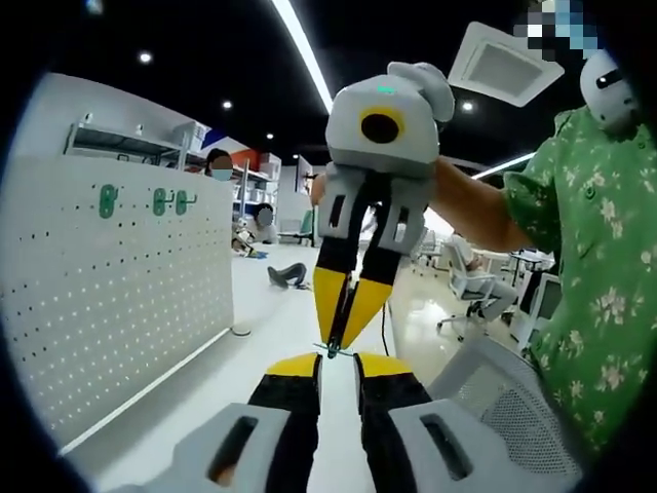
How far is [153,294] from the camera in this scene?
10.27 inches

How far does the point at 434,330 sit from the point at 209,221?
243.0cm

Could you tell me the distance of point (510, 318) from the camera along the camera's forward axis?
7.201ft

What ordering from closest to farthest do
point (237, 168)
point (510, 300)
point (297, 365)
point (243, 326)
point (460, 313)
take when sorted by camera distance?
point (297, 365), point (243, 326), point (510, 300), point (460, 313), point (237, 168)

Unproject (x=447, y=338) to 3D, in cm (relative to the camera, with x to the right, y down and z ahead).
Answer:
(120.6, 92.1, 195.3)

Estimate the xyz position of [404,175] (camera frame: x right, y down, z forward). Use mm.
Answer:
(52, -56, 145)

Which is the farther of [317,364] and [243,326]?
[243,326]

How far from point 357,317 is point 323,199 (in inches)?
3.29

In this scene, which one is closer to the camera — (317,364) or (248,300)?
(317,364)

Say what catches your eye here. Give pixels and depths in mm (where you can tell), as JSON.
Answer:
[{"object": "green floral shirt", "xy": [595, 257]}, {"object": "white pegboard mounting plate", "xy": [113, 308]}, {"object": "hook", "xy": [334, 351], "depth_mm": 122}]

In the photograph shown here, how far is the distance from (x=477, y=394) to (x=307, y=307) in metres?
0.585

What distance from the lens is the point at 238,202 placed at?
3390 millimetres

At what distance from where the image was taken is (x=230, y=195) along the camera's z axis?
0.457 metres

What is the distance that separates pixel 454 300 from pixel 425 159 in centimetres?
357.2

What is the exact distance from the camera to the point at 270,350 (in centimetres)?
43.7

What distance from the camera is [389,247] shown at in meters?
0.133

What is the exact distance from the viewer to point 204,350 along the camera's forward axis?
382 millimetres

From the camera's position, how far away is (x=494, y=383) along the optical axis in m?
0.181
